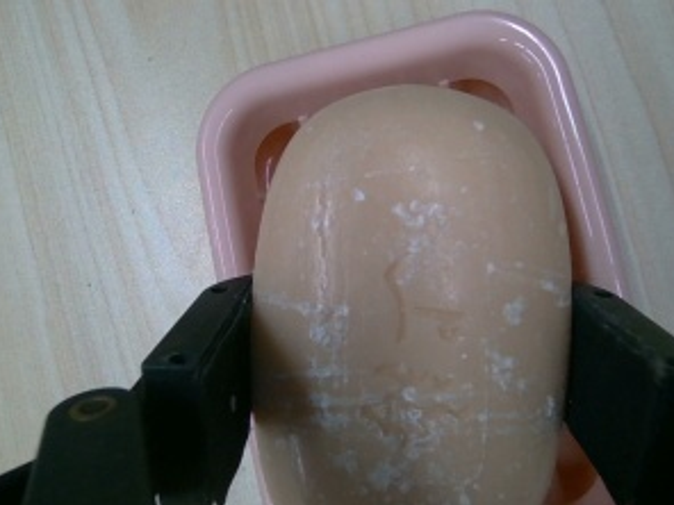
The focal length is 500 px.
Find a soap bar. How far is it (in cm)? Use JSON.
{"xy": [411, 315], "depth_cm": 6.9}
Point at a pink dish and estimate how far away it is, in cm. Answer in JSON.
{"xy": [477, 51], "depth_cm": 10.7}
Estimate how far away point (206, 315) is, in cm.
7.8
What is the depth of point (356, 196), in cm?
7.4
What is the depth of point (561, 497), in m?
0.10
